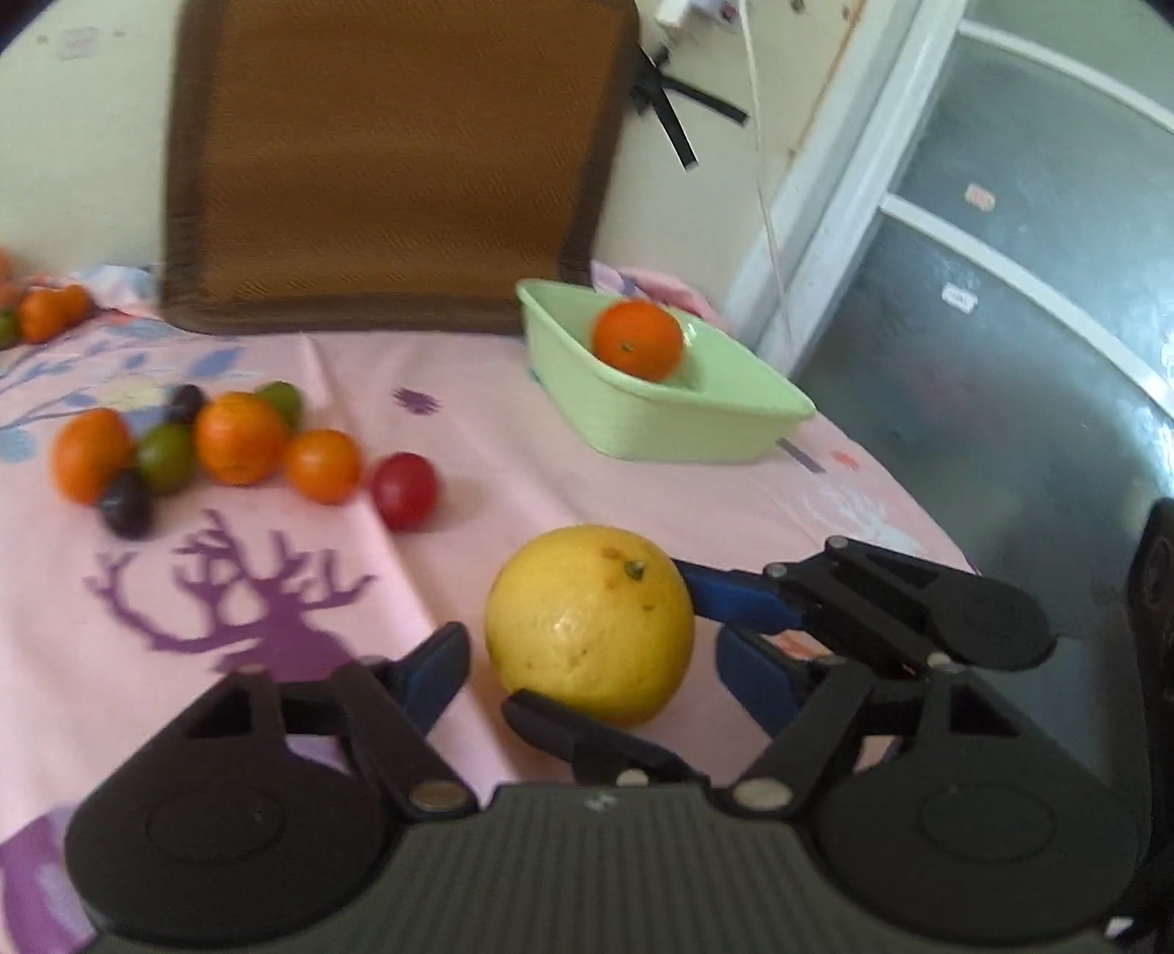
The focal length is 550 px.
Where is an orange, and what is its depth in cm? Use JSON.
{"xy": [637, 340], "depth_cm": 34.9}
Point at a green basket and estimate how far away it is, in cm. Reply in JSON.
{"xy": [683, 426], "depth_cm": 29.7}
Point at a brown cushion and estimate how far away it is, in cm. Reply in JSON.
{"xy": [389, 162], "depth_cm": 34.3}
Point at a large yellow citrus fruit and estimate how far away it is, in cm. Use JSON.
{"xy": [591, 622], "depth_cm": 12.6}
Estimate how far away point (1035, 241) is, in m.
0.371
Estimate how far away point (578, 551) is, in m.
0.137
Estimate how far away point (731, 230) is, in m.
0.600
